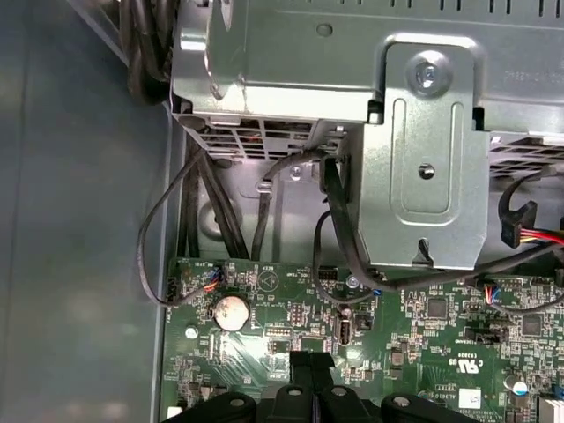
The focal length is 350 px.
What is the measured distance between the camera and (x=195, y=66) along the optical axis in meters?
0.131

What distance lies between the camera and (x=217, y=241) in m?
0.227

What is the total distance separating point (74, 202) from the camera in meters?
0.115

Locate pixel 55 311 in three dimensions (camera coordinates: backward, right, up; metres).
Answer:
(-0.108, -0.071, -0.030)

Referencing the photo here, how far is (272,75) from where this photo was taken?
5.13 inches

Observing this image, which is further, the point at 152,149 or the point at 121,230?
the point at 152,149

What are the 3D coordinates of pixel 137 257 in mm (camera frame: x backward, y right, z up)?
(-169, -71, -20)

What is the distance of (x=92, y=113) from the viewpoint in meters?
0.123

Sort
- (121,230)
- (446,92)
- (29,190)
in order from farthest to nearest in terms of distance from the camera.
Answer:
(121,230), (446,92), (29,190)

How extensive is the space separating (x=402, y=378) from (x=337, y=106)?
0.166 meters

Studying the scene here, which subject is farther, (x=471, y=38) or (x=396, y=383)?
(x=396, y=383)

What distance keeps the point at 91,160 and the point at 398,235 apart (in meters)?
0.115

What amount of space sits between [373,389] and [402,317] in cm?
4.7

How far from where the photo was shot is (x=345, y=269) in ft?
0.685

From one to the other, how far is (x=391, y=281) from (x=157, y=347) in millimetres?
140

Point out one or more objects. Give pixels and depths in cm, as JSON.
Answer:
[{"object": "green board", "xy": [423, 345], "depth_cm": 20.8}]

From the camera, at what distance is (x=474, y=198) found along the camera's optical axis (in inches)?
5.07

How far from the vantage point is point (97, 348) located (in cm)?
13.5
